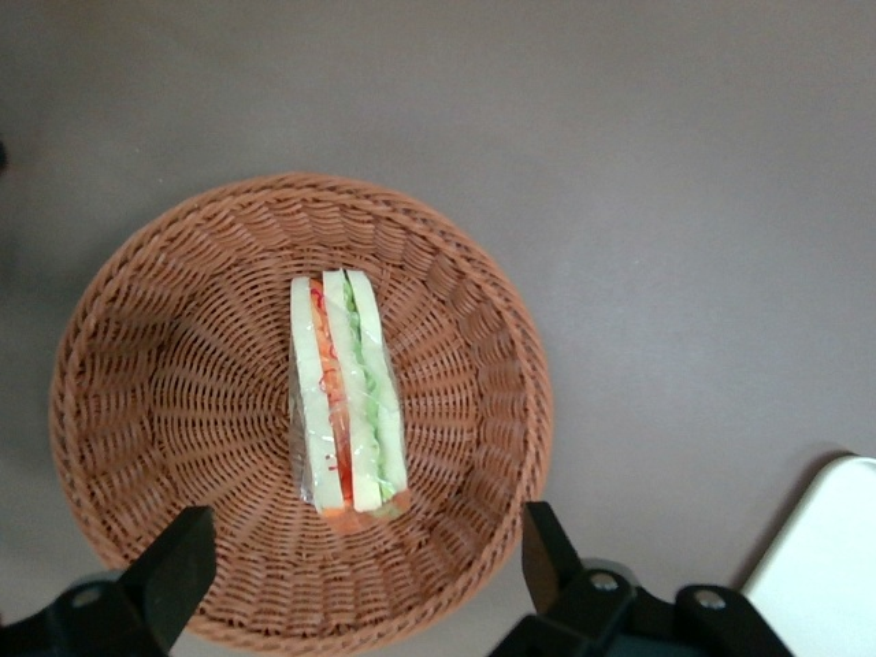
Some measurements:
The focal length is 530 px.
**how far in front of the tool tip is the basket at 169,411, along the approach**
18.0 centimeters.

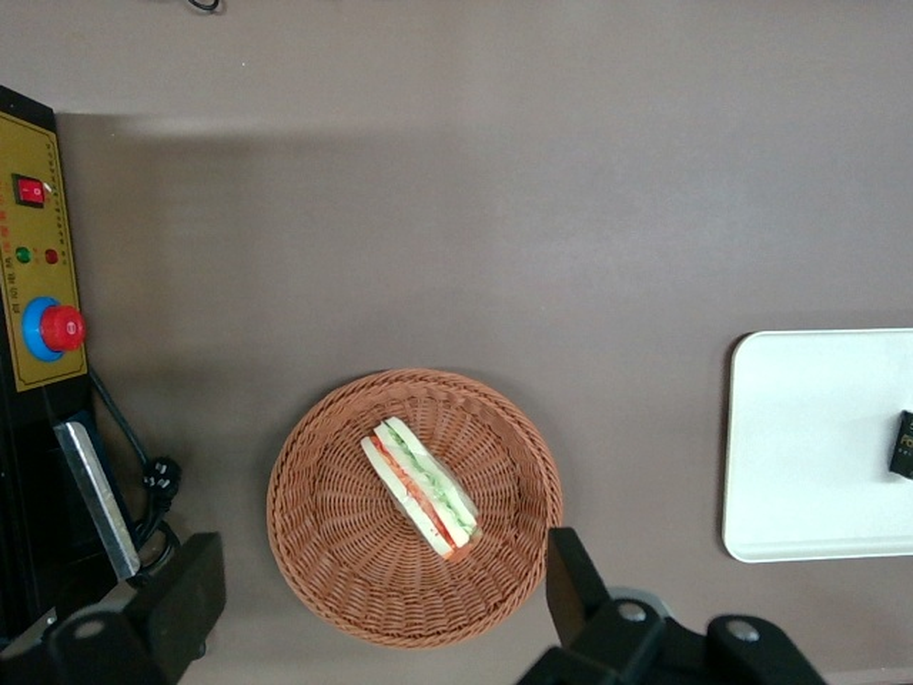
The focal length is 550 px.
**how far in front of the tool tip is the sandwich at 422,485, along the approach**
32.8 centimeters.

